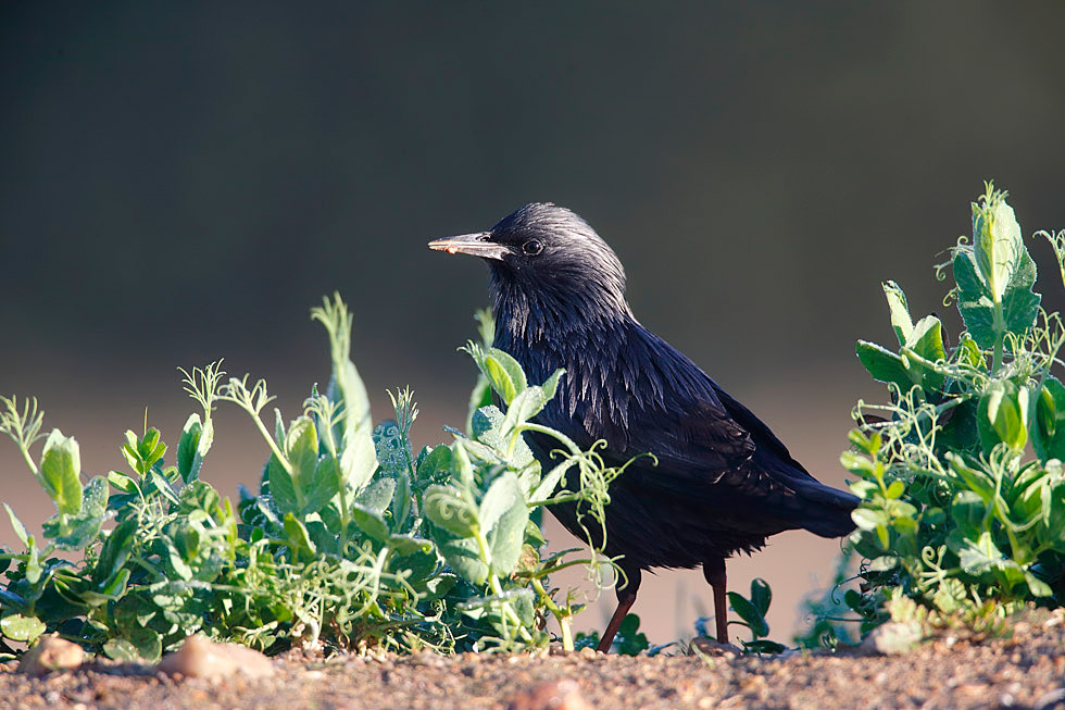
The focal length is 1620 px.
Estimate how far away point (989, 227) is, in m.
0.561
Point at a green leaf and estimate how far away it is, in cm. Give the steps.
Position in the image: (995, 275)
Edges: (993, 192), (993, 346)
Size in pixels = 346 - 192 = 154 px
True size ≈ 5.4 cm
Distance from the camera = focal length * true size / size in pixels = 1620 * 5.4 / 154 = 56.8 cm
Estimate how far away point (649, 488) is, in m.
0.654
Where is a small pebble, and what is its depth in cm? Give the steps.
Position in the image: (51, 657)
Edges: (19, 663), (83, 650)
Size in pixels = sqrt((83 - 19)^2 + (663 - 650)^2) = 65 px
True size ≈ 2.1 cm
Distance from the camera = focal length * true size / size in pixels = 1620 * 2.1 / 65 = 52.3 cm
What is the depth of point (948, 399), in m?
0.573
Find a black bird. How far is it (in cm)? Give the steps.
Position in the image: (641, 412)
Edges: (495, 226), (752, 549)
Size in pixels = sqrt((752 - 495)^2 + (549 - 226)^2) = 413 px
True size ≈ 17.1 cm
Distance from the camera = focal length * true size / size in pixels = 1620 * 17.1 / 413 = 67.1 cm
